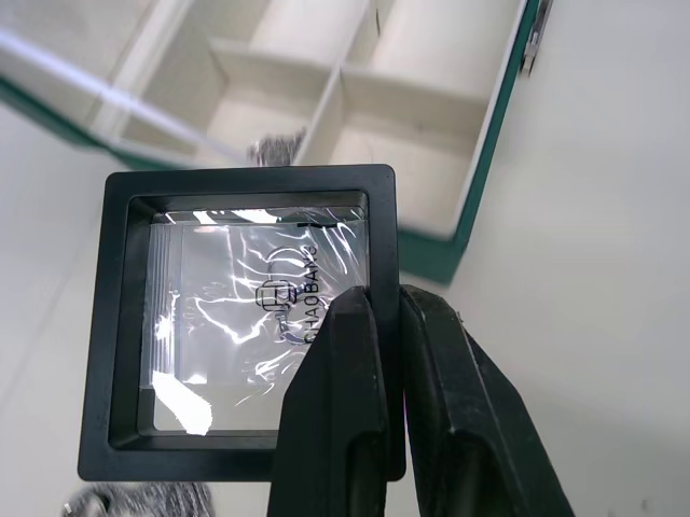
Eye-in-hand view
1. So how far away from us is the surface at column 288, row 114 in this picture?
9.9 in.
2. Say the depth of the surface at column 294, row 65.
8.9 in.
3. Could you tell me how far apart the surface at column 294, row 65 and the surface at column 201, row 264 really are?
6.2 in.
4. depth from camera for the surface at column 195, row 466
3.6 in.
5. How far does the surface at column 271, row 323 lie from the point of view of this shot?
4.1 in.
6. What is the true 3D distance from the surface at column 88, row 489 to the surface at column 271, row 323?
7.5 in.
7. ok so the surface at column 201, row 264 and the surface at column 88, row 489, which one is further away from the camera in this shot
The surface at column 88, row 489.
8. For this image, determine the depth of the surface at column 110, row 19.
8.2 in.
